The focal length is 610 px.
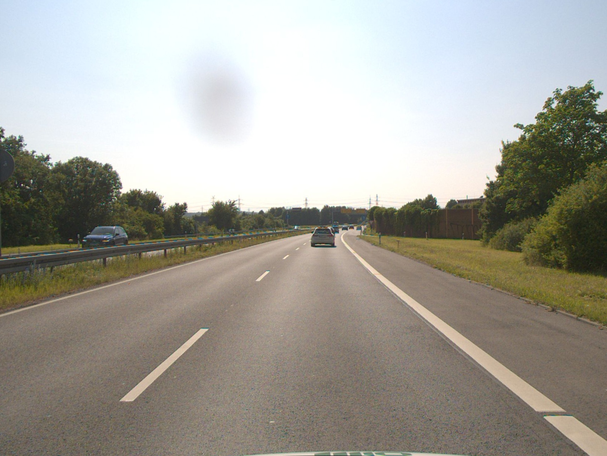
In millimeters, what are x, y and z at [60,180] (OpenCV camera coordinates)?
(-24516, -4604, 63140)

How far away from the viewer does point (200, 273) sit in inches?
827

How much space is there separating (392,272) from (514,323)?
11.7 meters

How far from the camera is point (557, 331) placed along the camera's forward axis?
30.7ft

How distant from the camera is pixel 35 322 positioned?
408 inches

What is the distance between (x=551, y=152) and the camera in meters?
31.9

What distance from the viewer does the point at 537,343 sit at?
27.1 ft

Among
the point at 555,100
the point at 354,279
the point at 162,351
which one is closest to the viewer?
the point at 162,351

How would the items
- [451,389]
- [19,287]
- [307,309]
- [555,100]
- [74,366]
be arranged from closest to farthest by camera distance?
[451,389]
[74,366]
[307,309]
[19,287]
[555,100]

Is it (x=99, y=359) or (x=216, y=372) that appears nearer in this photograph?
(x=216, y=372)

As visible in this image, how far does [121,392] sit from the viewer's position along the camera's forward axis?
581cm

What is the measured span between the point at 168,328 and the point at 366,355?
3537 mm

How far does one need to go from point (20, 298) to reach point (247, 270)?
1025cm

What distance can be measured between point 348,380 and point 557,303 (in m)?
7.09

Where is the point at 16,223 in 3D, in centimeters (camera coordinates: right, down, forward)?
(-2570, -41, 5608)

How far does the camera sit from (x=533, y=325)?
995cm

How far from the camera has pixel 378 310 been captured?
11.7 meters

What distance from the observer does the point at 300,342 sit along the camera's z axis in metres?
8.35

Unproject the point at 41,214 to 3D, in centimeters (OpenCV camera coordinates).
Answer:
(-2586, -123, 6180)

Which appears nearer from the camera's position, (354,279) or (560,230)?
(354,279)

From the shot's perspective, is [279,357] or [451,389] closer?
[451,389]

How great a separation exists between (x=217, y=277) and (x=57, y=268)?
15.9 feet

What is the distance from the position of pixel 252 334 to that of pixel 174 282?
29.3 feet
